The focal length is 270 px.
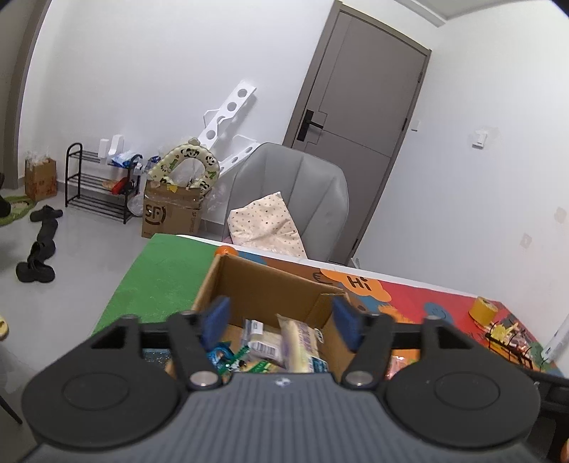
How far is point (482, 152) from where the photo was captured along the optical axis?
1.016 metres

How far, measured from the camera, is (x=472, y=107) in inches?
42.59

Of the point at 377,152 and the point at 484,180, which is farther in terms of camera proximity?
the point at 377,152

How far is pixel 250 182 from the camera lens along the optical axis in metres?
0.984

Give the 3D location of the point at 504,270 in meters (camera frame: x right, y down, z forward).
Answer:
(0.922, 0.133, 0.800)

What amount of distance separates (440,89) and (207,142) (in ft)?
5.390

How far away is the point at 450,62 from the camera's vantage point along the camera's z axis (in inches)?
49.31

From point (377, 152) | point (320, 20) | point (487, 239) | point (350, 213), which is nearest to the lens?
point (487, 239)

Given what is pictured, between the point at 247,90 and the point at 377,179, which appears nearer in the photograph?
the point at 247,90

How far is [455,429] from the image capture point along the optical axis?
0.035 meters

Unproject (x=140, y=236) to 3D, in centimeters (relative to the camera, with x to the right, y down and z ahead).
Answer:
(-98.2, -1.1, 165.4)

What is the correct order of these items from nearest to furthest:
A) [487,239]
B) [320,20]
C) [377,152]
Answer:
[487,239] < [320,20] < [377,152]

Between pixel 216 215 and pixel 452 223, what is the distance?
5.025 feet

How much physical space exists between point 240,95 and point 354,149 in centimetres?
89.7

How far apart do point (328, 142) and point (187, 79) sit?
1.098 meters

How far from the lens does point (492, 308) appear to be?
519mm

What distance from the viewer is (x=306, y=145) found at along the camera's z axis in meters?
1.797

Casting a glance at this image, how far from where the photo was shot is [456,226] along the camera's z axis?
1.146 meters

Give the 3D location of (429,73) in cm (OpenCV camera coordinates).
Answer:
(113.1, -125.5, 150.7)

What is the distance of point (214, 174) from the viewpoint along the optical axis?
1512 mm

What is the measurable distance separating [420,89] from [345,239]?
1.401m

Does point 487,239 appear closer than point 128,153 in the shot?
Yes

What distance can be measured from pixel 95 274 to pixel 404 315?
1.467 m
